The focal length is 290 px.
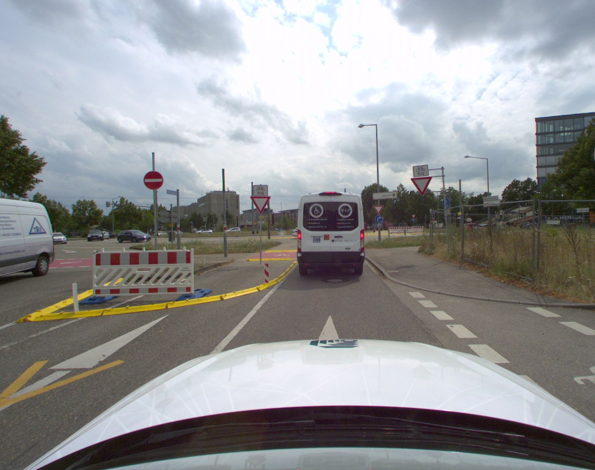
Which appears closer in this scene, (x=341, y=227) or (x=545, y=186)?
(x=341, y=227)

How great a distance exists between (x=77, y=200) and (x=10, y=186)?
57112mm

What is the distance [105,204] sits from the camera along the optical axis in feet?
179

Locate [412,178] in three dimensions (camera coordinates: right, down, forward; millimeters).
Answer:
(4632, -2243, 11195)

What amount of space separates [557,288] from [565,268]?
151 cm

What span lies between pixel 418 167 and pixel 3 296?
1301cm

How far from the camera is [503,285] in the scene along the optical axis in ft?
20.5

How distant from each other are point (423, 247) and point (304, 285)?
8657 mm

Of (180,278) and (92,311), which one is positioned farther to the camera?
(180,278)

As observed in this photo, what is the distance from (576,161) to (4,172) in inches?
2152

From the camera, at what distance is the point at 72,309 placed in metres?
6.22

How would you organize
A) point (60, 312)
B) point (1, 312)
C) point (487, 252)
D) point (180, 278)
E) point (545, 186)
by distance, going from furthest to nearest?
point (545, 186) → point (180, 278) → point (487, 252) → point (1, 312) → point (60, 312)

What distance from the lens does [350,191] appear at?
322 inches

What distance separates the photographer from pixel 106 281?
9337 millimetres

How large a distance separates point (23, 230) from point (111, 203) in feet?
163

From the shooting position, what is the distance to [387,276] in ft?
27.5

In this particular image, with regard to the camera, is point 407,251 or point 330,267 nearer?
point 330,267

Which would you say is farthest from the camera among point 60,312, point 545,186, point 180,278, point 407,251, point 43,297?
point 545,186

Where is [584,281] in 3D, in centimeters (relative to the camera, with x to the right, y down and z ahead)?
(612, 99, 557)

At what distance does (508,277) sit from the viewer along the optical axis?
256 inches

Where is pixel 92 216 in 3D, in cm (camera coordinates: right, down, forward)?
(-4528, -420, 7128)

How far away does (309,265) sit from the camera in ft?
26.6

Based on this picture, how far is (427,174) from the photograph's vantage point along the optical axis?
36.4 ft
